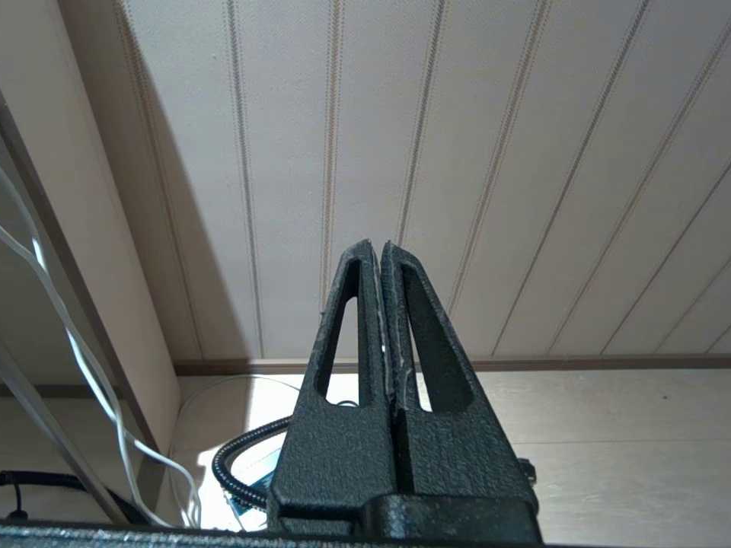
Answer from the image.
How far is the floor near (240,463) from where the picture was taken (centimeters)? Leave out the unit.

87.9

How far into the scene is point (108,50), counting from the camera (centimeters)? Leave out the unit.

54.7

How much extra distance from the camera does point (294,340) have compared with point (301,77) (centimeters)? Leave out the unit.

33.6

What is the depth value of point (253,299) (centimeters)? Leave out the unit.

83.5

Tell me how far into the scene point (4,466) sits, measured from the camera. Give it in centimeters. Leave out the unit.

85.9

Is it the case that point (697,206) is closer to the camera than point (683,411)? Reply YES or NO.

YES

